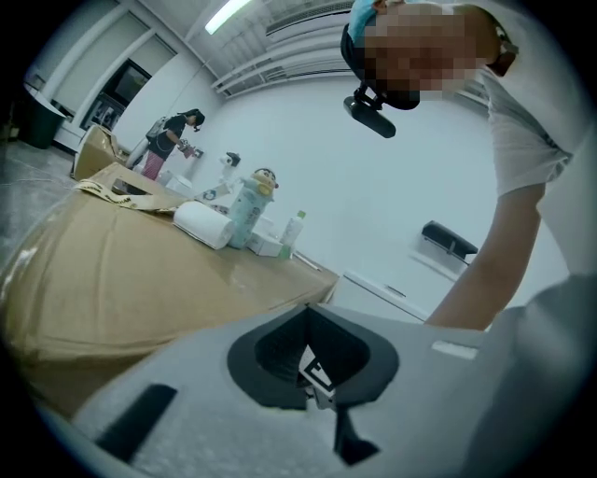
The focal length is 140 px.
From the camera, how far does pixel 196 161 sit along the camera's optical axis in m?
1.776

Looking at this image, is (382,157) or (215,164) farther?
(215,164)

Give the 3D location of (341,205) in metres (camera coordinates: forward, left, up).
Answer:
(0.775, -0.219, 0.165)

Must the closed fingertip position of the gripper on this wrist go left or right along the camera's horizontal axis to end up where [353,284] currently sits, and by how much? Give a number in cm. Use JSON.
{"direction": "right", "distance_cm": 15.7}

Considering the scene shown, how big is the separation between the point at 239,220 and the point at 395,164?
0.889m

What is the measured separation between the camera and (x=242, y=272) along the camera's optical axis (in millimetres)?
219

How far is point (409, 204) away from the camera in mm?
635

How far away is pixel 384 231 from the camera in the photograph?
660mm

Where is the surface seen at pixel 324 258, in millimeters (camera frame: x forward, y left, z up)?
(748, -112, -126)

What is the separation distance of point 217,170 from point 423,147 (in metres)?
1.911

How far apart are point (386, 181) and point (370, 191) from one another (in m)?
0.116

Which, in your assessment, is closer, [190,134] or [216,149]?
[216,149]

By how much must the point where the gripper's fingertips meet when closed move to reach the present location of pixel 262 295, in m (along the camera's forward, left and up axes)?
(0.066, 0.063, -0.028)

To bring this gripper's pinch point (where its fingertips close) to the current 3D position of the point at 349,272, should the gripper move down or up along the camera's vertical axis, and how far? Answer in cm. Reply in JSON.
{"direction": "down", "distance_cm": 7.3}

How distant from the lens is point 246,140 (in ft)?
4.338

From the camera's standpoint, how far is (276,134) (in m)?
1.149

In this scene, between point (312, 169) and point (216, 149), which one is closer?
point (312, 169)

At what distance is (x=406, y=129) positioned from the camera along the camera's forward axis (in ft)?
2.337

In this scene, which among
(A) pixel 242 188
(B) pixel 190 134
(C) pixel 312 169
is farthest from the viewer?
(B) pixel 190 134

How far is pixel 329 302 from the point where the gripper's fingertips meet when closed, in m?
0.395

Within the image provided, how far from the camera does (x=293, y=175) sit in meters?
0.954

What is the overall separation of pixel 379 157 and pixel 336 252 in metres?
0.650

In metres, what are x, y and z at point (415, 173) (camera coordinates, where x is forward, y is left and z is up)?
(0.647, -0.649, 0.357)

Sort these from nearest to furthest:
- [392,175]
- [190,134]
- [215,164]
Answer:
1. [392,175]
2. [215,164]
3. [190,134]

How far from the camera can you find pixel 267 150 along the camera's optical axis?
1.136 metres

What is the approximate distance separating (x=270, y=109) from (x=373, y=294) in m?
2.030

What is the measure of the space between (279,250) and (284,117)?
1460 mm
